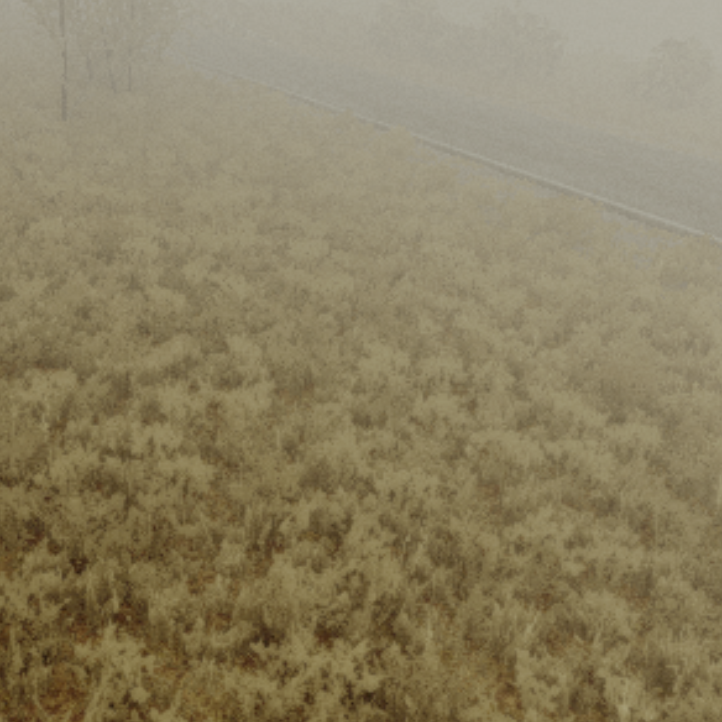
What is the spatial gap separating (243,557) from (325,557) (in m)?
0.66

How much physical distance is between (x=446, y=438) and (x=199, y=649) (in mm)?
3823

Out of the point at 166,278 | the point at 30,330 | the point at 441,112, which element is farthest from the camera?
the point at 441,112

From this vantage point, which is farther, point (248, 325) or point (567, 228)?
point (567, 228)

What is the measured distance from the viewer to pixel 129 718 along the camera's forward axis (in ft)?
18.5

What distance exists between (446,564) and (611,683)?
61.5 inches

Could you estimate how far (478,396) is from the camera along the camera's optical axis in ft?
31.8

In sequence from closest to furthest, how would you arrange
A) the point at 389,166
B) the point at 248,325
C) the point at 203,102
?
the point at 248,325
the point at 389,166
the point at 203,102

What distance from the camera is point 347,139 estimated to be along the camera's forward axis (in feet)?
69.1

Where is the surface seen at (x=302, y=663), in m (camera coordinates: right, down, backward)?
(-0.44, 1.92, -5.72)

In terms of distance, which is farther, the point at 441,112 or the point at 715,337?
the point at 441,112

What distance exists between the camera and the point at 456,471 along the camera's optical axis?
28.1 feet

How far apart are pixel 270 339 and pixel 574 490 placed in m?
3.68

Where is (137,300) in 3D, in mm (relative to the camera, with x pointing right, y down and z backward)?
(-3001, -808, -10329)

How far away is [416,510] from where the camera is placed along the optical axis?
7879 millimetres

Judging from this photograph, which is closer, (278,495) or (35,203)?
(278,495)

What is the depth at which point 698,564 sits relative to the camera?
24.7 ft

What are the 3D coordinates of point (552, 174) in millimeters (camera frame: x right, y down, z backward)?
(4536, -4605, -19645)

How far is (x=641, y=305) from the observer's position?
13.1 m

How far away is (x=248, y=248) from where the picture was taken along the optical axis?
12366 mm

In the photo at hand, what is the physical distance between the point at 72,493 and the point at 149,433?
126 cm

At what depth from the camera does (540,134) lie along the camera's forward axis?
2361cm

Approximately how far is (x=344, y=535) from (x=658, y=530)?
285 centimetres
